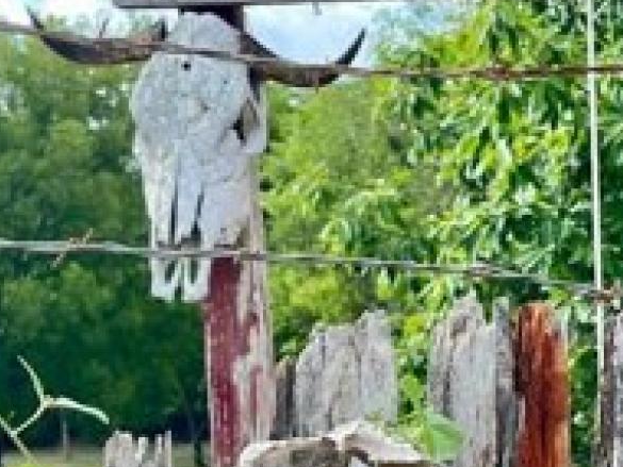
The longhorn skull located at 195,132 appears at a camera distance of 411.3 cm.
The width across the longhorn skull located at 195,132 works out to 49.3 cm.
